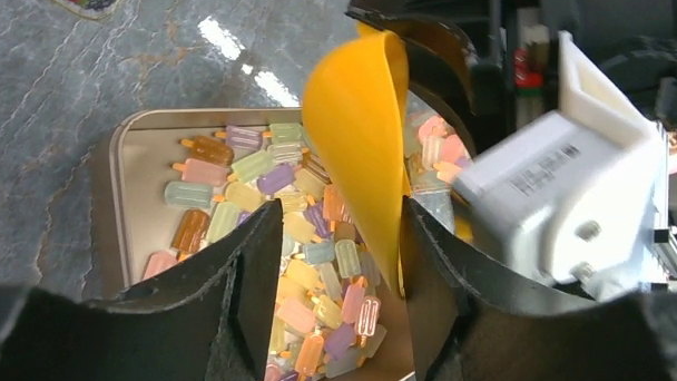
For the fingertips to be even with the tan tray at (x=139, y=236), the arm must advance 41 millimeters.
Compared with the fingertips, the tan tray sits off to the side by 115 millimeters to the left.
